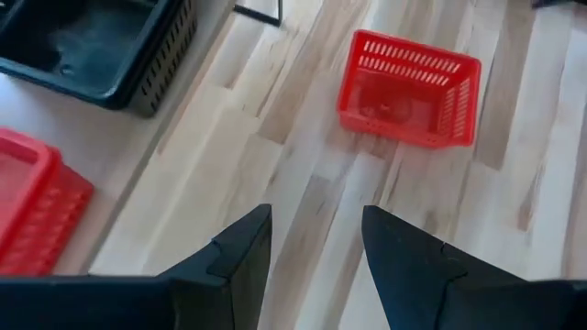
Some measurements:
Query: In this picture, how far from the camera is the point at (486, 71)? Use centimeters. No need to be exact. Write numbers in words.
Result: forty-one centimetres
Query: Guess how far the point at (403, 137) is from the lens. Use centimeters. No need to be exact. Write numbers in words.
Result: thirty-six centimetres
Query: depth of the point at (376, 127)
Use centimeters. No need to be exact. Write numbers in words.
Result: thirty-six centimetres
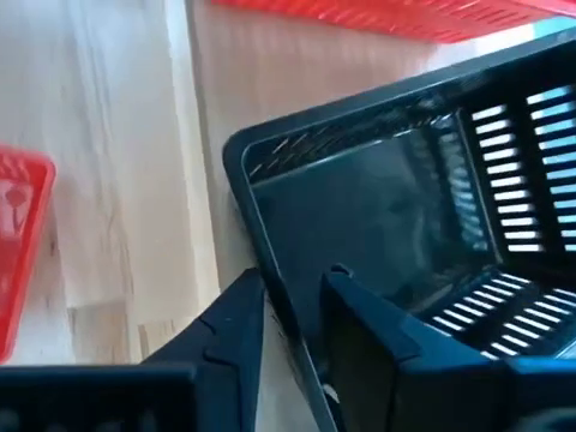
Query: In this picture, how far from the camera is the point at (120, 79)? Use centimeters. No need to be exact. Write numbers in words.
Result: twenty-seven centimetres
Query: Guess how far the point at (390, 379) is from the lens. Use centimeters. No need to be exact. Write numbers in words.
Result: six centimetres
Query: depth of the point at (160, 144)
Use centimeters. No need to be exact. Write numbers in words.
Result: twenty-eight centimetres
